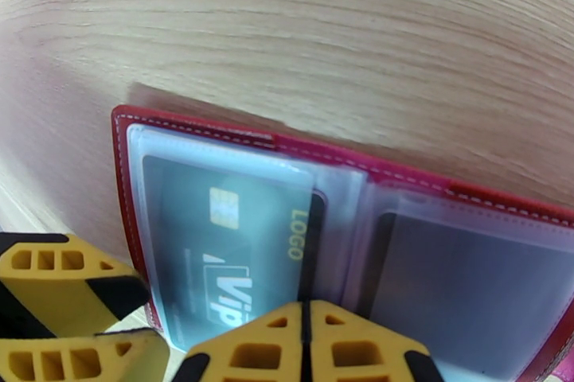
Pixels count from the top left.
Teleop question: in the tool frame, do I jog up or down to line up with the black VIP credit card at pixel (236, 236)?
Go up.

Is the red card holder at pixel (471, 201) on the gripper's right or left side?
Right, judging by the image.

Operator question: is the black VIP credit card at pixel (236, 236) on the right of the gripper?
No

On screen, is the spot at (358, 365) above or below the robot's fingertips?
In the photo, the spot at (358, 365) is below the robot's fingertips.

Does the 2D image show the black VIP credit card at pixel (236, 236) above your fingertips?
Yes.

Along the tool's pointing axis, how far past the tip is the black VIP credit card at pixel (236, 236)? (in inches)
0.4in ahead.

